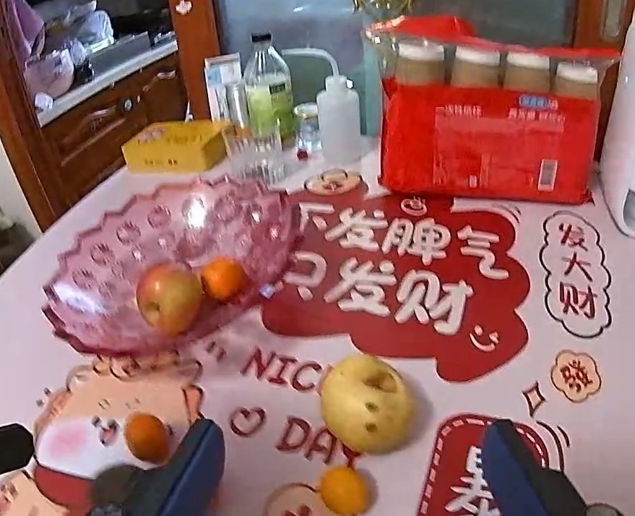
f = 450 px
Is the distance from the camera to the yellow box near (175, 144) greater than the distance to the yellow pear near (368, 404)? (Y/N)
Y.

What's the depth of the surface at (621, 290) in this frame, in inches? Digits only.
16.0

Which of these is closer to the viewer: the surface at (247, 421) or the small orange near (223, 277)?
surface at (247, 421)

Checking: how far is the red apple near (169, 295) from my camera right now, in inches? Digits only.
15.3

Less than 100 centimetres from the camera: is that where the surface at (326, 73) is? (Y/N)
Y.

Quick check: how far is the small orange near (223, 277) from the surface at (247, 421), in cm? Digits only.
14.8

